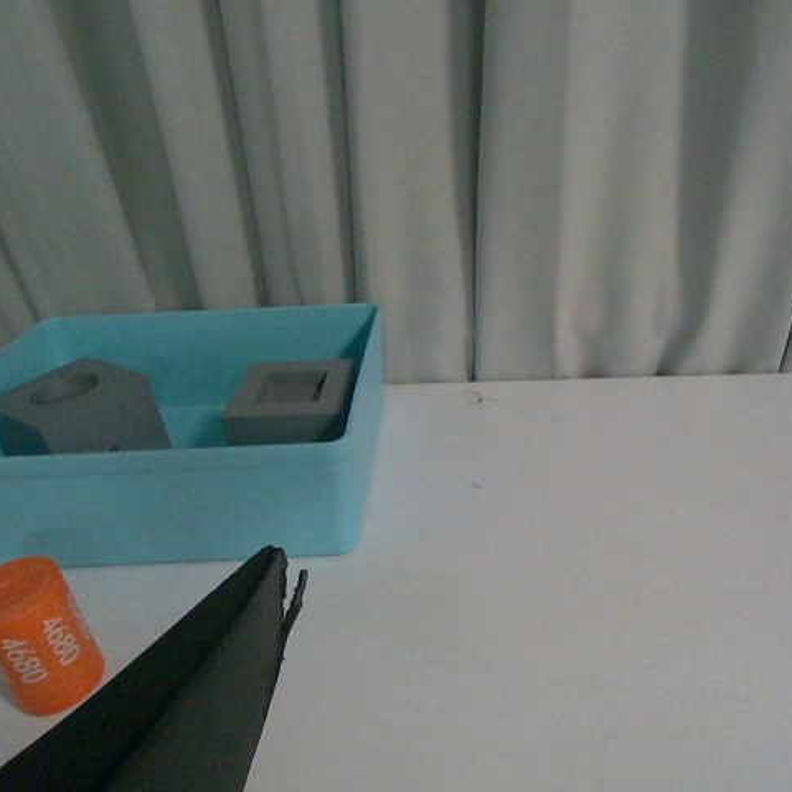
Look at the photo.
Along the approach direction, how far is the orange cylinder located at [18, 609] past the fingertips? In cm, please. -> Roughly 16.3 cm.
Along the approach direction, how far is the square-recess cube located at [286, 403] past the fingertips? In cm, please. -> Roughly 35.9 cm.
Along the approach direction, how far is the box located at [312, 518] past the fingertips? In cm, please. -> Roughly 28.1 cm.
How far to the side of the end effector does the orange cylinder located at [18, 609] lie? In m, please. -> Just about 0.245 m to the left.
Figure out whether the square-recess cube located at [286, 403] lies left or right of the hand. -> The square-recess cube located at [286, 403]? left.
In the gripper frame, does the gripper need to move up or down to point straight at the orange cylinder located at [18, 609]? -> To aim directly at the orange cylinder located at [18, 609], the end effector must shift, in its own frame, down.
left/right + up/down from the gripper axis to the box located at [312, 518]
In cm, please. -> To center the box located at [312, 518] on the tool axis, the gripper moves 12.1 cm to the left and 23.0 cm down.
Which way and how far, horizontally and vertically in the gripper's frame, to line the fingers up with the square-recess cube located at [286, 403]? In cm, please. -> It's 15.2 cm to the left and 18.2 cm down.
